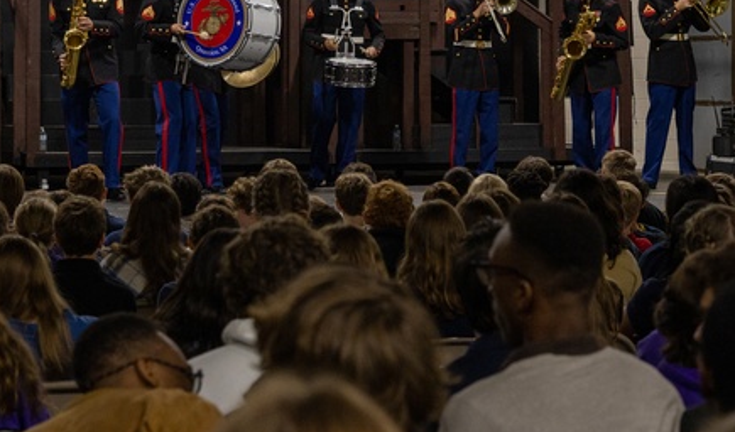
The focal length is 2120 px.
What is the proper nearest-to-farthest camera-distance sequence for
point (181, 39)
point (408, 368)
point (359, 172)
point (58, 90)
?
point (408, 368) < point (359, 172) < point (181, 39) < point (58, 90)

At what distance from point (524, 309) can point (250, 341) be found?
2.04 ft

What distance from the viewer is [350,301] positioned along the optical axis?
2.70 m

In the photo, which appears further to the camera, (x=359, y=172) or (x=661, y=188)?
(x=661, y=188)

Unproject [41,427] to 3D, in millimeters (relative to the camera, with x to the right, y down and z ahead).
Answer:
(-497, 323, 3201)

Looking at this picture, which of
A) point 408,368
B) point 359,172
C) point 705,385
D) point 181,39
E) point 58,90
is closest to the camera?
point 408,368

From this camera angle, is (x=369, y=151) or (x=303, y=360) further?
(x=369, y=151)

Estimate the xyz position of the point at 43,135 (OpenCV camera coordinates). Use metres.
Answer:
(-2.36, -0.59, 15.36)

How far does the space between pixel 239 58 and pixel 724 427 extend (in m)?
11.7

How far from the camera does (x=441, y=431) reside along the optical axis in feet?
10.5

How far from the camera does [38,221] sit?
6635mm

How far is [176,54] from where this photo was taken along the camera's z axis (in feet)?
45.4

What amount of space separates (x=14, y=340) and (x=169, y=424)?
1.25 metres

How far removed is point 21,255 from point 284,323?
2186 mm

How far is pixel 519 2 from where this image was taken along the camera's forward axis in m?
15.1

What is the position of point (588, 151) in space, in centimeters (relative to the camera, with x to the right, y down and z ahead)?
(151, -44, 1472)

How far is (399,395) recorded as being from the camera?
2.67 meters

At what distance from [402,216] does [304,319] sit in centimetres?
438

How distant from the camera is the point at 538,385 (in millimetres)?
3159

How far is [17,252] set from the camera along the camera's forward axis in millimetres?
4819

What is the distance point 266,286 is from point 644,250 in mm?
3657

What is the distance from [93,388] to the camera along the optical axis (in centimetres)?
342

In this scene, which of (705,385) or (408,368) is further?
(705,385)
